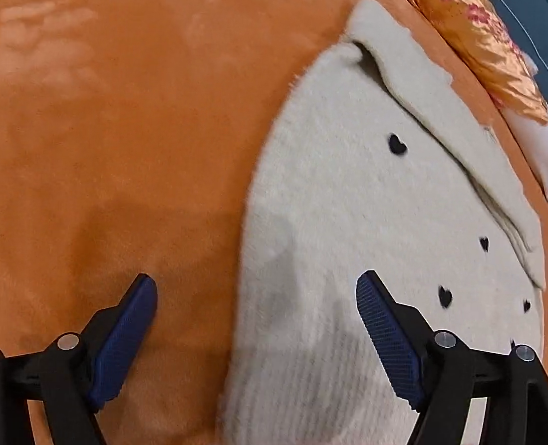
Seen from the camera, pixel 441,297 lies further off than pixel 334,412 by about 0.08 m.
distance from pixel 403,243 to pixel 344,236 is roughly 0.06 m
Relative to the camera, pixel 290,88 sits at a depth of 0.20 m.
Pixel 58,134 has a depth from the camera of 0.11 m.
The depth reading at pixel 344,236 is 0.17 m.
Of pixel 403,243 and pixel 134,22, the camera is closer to pixel 134,22.
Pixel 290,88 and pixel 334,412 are 0.20 m apart.
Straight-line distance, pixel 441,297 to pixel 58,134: 0.26 m.
